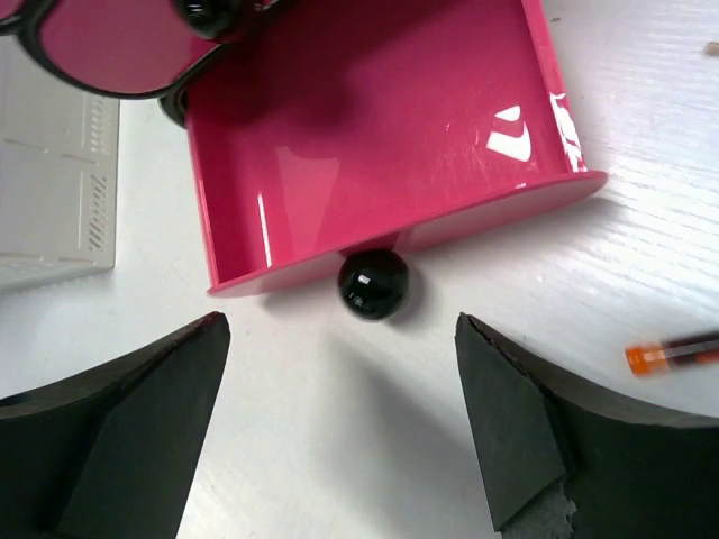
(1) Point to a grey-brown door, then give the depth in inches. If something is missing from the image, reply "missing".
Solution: missing
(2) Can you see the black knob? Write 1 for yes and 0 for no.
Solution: 1
